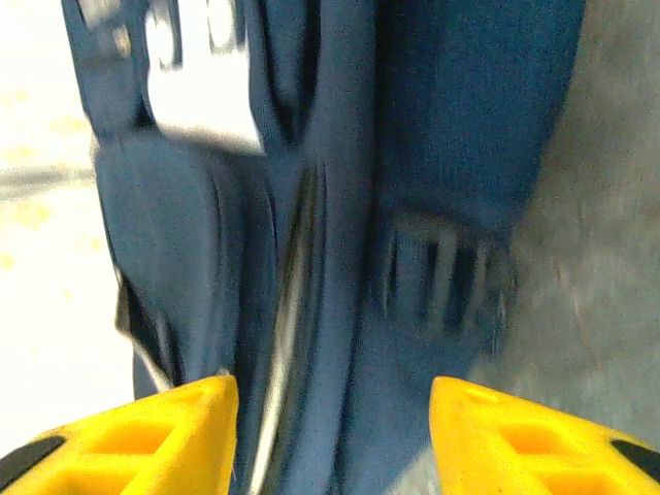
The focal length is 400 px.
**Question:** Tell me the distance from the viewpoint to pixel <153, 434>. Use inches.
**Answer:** 2.8 inches

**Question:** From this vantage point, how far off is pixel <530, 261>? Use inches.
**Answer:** 5.8 inches

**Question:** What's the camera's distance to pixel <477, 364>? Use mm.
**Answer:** 176 millimeters

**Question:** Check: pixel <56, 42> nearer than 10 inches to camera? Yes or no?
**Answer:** no

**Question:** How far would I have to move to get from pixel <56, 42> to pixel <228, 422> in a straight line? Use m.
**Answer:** 0.514 meters

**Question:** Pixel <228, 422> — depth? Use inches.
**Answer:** 3.4 inches

